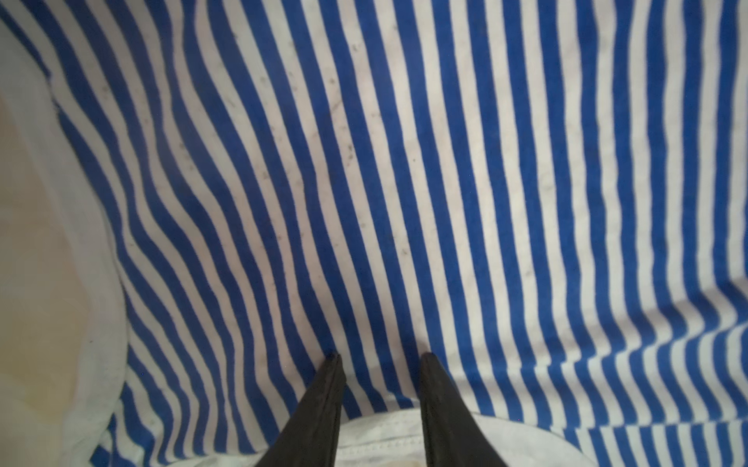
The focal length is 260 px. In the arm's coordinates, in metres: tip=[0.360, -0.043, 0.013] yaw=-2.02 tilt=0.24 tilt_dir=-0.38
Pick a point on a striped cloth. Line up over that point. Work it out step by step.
Striped cloth: at (380, 180)
Where the gripper would land: (375, 373)
Error right in the picture ~ 0.002 m
Error up in the picture ~ 0.065 m
Picture right, in the arm's axes = (cos(yaw), sin(yaw)) = (cos(-2.02), sin(-2.02)) = (-0.434, -0.901)
Picture up, in the arm's axes = (-sin(yaw), cos(yaw)) = (0.901, -0.434)
Move = error right * picture right + error up * picture up = 0.002 * (-0.434, -0.901) + 0.065 * (0.901, -0.434) = (0.058, -0.030) m
Target = tip + move = (0.360, -0.043) + (0.058, -0.030) = (0.418, -0.073) m
Length of the move = sqrt(0.058**2 + (-0.030)**2) = 0.065 m
Lined up already (within 0.02 m)? 0.065 >= 0.02, so no
